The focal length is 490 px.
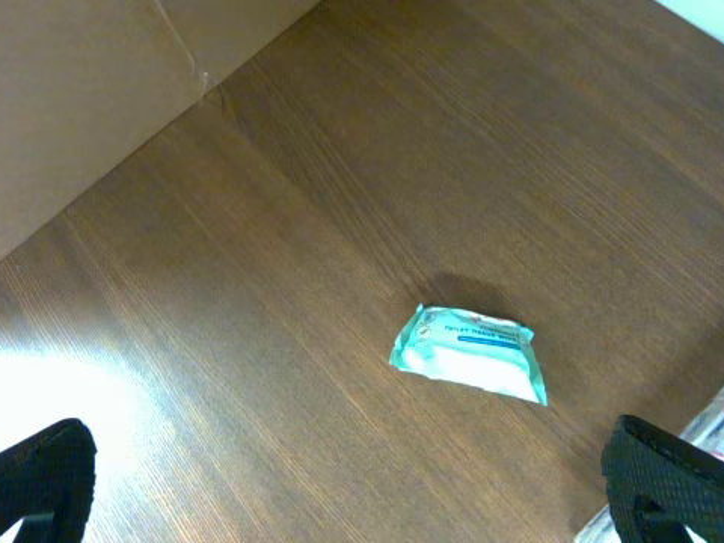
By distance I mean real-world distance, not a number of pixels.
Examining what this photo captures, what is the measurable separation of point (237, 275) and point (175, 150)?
165mm

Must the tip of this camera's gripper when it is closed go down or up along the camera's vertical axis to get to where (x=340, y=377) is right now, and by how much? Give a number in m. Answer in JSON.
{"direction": "down", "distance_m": 0.062}

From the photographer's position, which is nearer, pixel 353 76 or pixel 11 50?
pixel 11 50

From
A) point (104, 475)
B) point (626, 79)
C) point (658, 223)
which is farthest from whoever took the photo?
point (626, 79)

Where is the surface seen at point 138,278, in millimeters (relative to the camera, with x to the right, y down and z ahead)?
(-224, 7, 492)

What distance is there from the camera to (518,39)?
1.724ft

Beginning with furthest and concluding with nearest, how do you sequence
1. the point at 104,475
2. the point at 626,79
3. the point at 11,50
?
the point at 626,79
the point at 11,50
the point at 104,475

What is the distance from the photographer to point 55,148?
46.5 cm

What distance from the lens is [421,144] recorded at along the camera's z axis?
50.1 cm

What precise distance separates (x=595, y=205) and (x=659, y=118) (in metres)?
0.119

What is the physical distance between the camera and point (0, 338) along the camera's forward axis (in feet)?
1.606

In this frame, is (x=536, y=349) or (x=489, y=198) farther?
(x=489, y=198)

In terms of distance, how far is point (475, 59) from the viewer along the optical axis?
0.524 metres

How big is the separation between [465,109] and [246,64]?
25.2 cm

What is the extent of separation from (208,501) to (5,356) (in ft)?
0.838

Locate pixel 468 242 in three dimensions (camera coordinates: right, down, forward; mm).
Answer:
(101, -28, 464)

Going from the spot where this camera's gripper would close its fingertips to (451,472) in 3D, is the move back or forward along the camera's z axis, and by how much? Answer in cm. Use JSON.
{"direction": "forward", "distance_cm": 31.2}

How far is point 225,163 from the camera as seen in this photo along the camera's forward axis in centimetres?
52.0

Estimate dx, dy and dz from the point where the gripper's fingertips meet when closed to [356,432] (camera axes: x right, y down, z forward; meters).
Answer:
(-0.005, 0.106, 0.331)

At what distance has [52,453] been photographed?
2.89 inches

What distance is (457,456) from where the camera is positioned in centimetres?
41.1

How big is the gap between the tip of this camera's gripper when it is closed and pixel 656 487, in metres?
0.050

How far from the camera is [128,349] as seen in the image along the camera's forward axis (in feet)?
1.547

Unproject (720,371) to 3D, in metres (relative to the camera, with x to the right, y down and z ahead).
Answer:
(0.303, 0.085, 0.406)

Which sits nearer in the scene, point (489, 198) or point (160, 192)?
point (489, 198)

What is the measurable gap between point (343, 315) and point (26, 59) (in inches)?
13.08

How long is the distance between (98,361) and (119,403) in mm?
48
